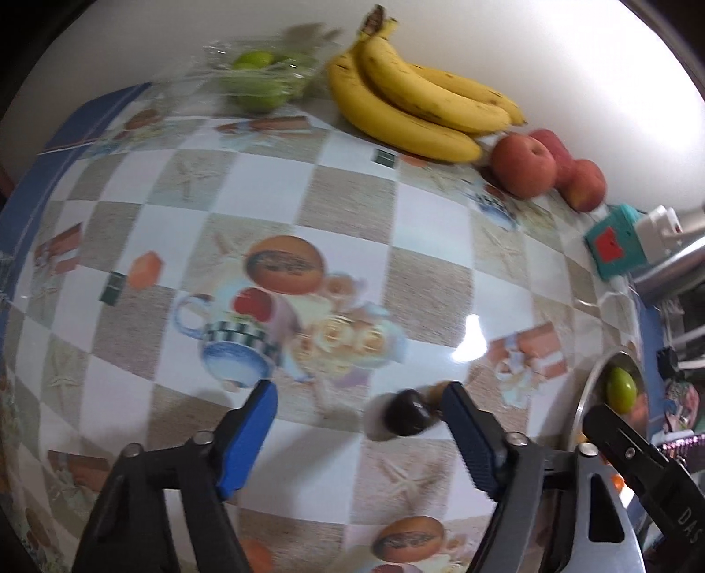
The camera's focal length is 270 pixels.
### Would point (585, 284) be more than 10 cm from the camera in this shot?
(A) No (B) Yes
B

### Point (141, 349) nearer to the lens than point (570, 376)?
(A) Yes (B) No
A

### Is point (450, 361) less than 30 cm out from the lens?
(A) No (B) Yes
B

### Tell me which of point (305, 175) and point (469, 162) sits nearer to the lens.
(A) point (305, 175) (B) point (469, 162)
A

